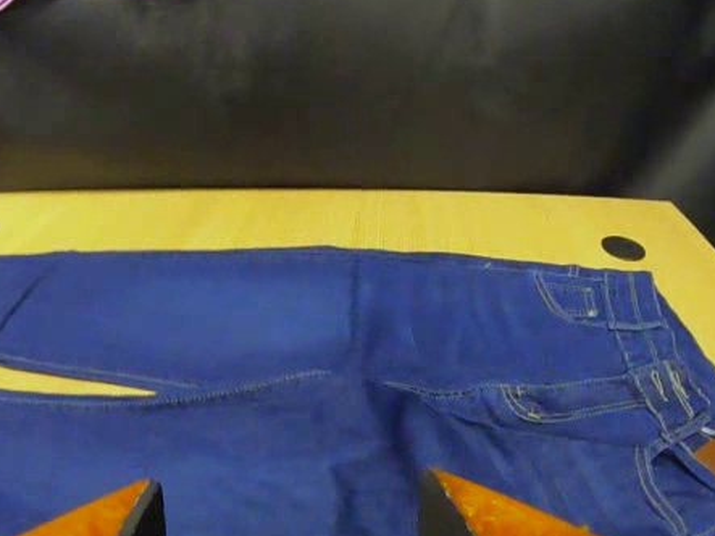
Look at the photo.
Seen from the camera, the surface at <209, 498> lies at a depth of 29.1 cm.
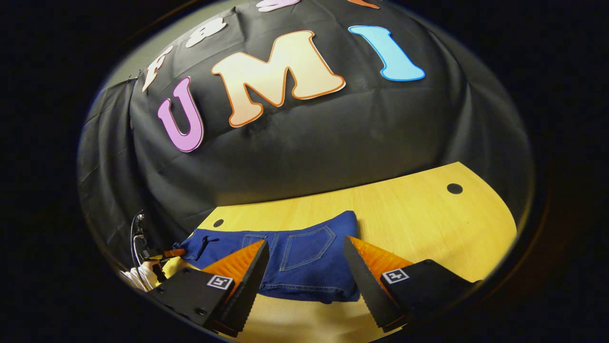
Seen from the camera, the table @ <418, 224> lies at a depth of 32.4 cm.
